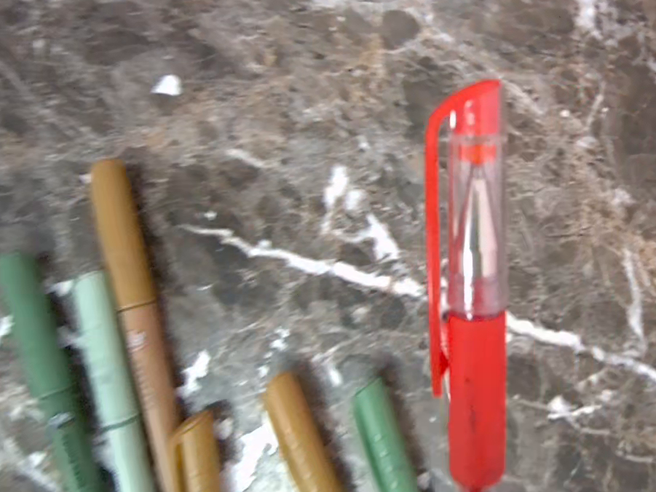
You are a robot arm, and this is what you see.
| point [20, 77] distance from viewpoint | 10.3 inches |
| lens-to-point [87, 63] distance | 9.9 inches |
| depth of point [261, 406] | 8.9 inches |
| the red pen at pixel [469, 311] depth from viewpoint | 3.1 inches |
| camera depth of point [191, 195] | 9.3 inches |
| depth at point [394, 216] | 8.1 inches |
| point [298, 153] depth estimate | 8.6 inches |
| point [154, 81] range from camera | 9.4 inches |
